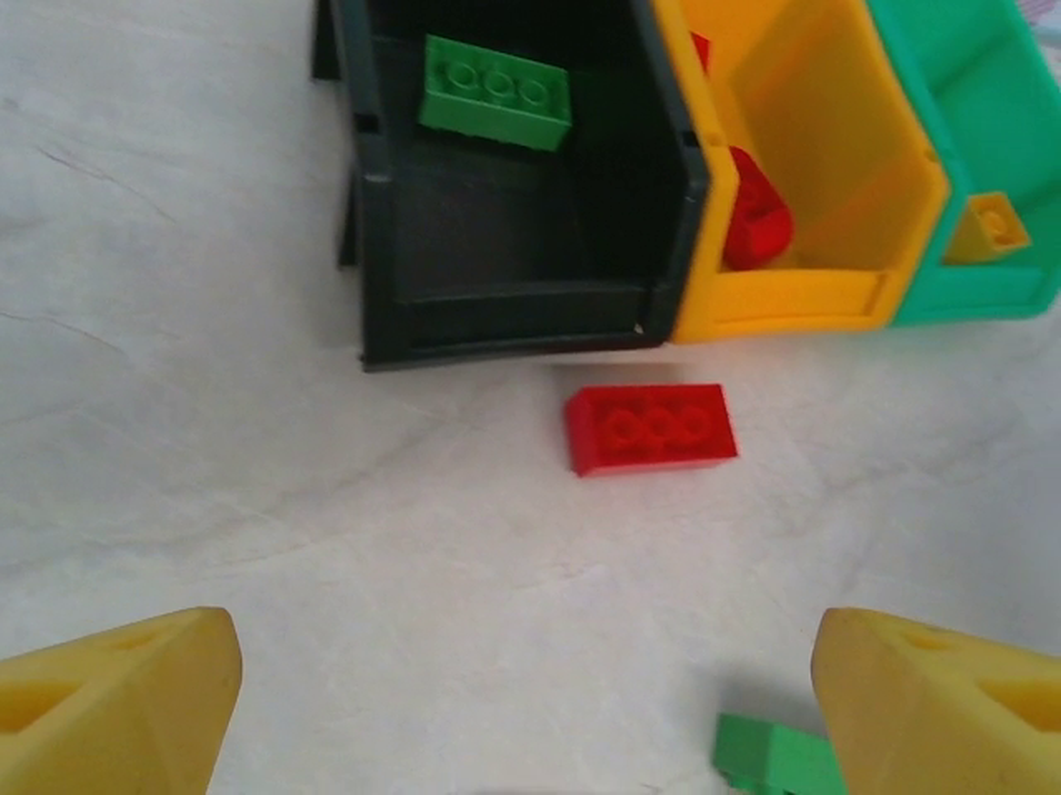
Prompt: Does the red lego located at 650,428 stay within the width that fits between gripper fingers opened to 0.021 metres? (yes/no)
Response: no

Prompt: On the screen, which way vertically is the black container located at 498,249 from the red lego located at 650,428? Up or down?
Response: up

